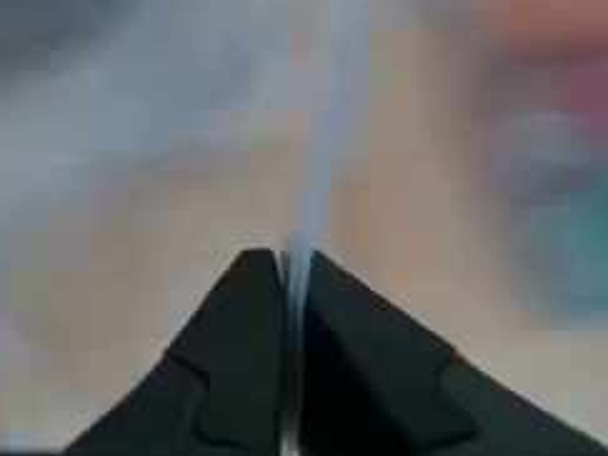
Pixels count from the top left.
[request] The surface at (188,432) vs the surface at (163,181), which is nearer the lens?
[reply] The surface at (188,432).
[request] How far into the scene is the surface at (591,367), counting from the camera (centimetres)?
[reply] Approximately 29.4 centimeters.
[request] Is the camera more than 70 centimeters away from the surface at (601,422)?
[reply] No.
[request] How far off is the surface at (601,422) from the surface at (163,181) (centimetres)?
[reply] Approximately 16.6 centimeters.
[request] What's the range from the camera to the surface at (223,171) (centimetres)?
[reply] Approximately 25.4 centimeters.
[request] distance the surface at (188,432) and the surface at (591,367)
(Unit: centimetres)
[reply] Approximately 25.7 centimeters.
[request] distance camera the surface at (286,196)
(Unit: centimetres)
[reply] Approximately 26.1 centimeters.
